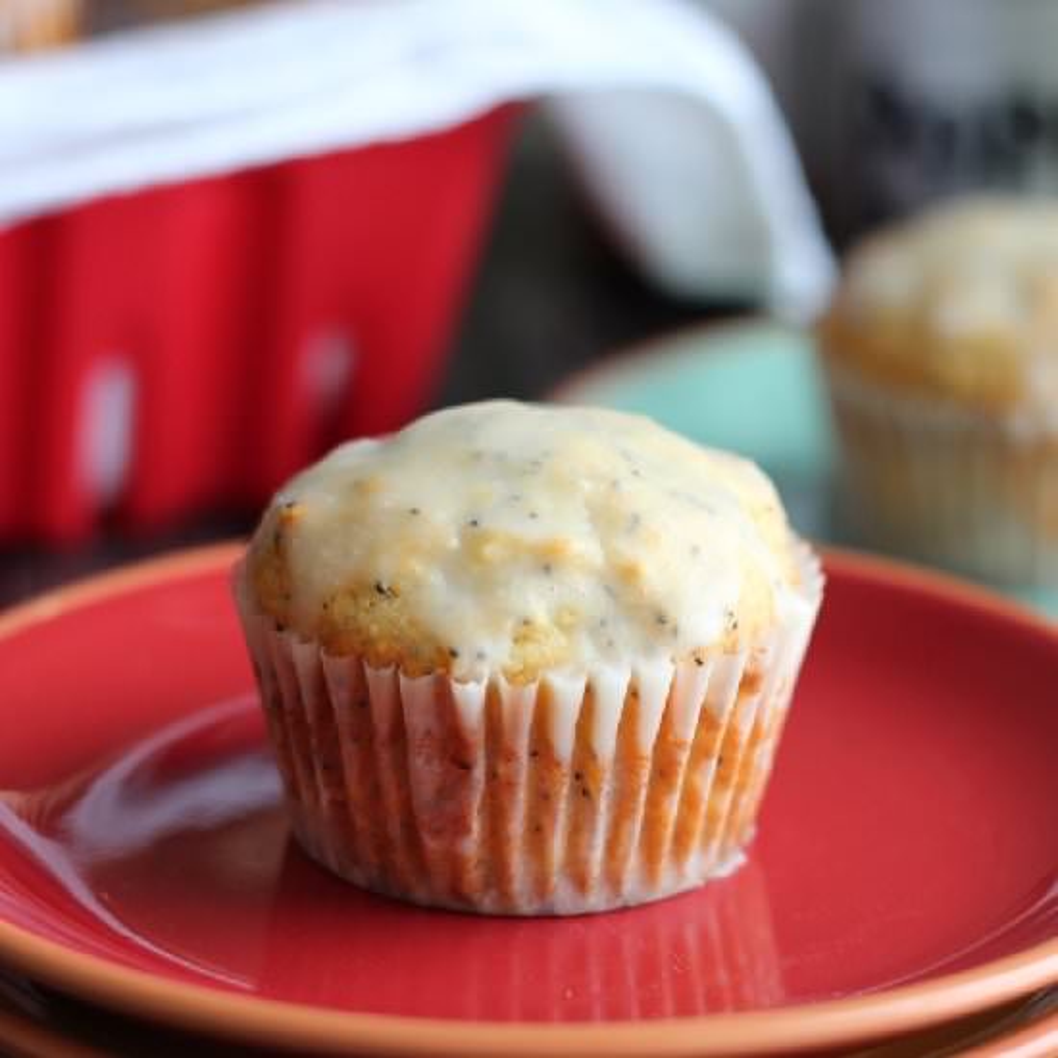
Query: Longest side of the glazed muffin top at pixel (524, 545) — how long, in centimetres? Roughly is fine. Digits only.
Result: 7
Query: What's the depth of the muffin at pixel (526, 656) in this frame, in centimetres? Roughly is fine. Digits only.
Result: 40
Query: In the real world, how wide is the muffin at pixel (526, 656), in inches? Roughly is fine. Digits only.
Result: 3
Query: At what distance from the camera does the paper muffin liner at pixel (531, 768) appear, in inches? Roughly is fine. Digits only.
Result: 16
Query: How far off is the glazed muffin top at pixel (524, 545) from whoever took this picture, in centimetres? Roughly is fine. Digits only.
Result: 40
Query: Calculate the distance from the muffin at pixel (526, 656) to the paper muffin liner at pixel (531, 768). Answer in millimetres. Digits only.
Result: 17
